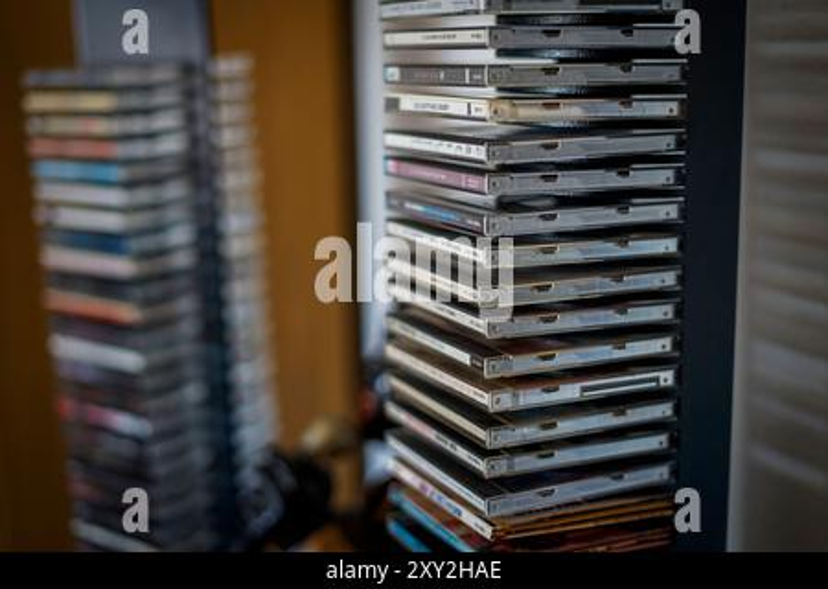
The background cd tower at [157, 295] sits 1.18 m from the camera.
